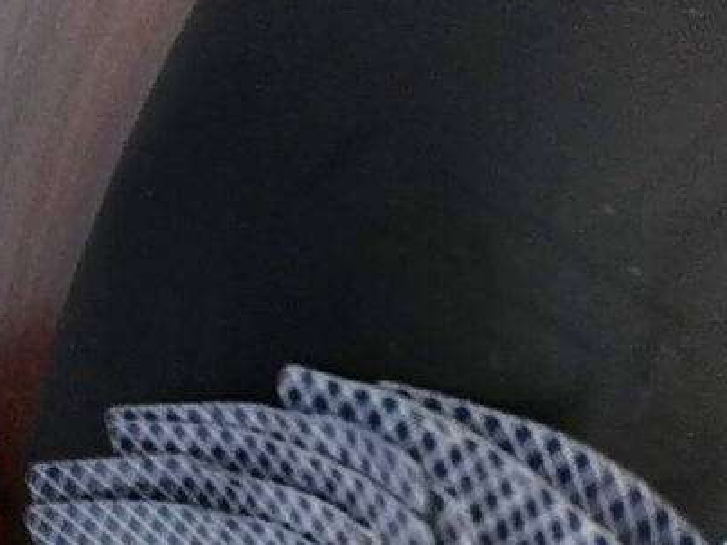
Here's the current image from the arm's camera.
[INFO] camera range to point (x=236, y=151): 0.096 m
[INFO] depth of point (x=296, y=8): 0.090 m
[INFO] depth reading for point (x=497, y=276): 0.081 m
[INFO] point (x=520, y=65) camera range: 0.076 m
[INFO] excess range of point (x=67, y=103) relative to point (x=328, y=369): 0.030 m
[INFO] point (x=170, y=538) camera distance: 0.090 m
